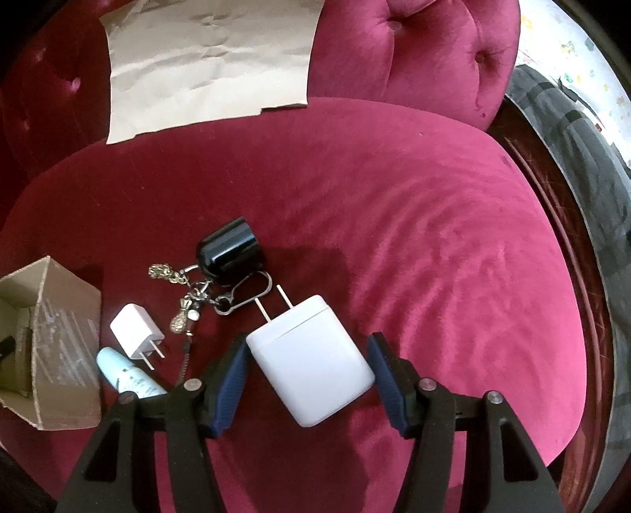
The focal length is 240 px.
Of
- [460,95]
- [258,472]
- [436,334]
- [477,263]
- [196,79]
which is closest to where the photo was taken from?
[258,472]

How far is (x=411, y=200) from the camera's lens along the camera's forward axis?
21.4 centimetres

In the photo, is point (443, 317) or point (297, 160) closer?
point (443, 317)

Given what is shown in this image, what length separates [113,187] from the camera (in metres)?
0.198

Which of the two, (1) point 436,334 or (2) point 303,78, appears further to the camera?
(2) point 303,78

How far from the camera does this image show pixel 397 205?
0.688 ft

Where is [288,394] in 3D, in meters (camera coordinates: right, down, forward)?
(-0.010, 0.051, 0.095)

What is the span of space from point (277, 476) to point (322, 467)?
31 mm

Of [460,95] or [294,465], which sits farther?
[460,95]

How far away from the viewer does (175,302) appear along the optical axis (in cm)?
16.0

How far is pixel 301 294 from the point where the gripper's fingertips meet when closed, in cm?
4.8

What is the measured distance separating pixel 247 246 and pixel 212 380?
9.0 cm

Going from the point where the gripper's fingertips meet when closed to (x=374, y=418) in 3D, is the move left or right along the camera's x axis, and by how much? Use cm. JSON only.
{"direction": "right", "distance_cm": 4.2}

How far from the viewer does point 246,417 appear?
13.7 centimetres

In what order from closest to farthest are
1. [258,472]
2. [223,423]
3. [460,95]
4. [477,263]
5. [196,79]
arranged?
[223,423]
[258,472]
[477,263]
[196,79]
[460,95]

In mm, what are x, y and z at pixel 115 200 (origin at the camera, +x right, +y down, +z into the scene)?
(-215, -80, 191)

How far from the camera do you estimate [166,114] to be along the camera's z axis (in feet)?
0.778

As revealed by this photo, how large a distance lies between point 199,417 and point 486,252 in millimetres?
269

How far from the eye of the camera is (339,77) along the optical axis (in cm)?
27.2

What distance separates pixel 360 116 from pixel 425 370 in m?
0.303

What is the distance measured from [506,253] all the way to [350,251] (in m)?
0.191

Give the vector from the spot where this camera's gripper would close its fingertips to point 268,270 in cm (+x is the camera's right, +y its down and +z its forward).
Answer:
(-3.3, -3.9, 4.6)

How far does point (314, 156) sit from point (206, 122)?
157 millimetres

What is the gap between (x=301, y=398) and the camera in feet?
0.309

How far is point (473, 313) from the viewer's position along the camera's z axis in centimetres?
18.0

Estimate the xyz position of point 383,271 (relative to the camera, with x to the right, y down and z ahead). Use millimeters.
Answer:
(56, -2, 184)

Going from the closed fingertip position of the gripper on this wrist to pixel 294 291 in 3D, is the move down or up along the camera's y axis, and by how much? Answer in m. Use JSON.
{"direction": "up", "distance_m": 0.024}
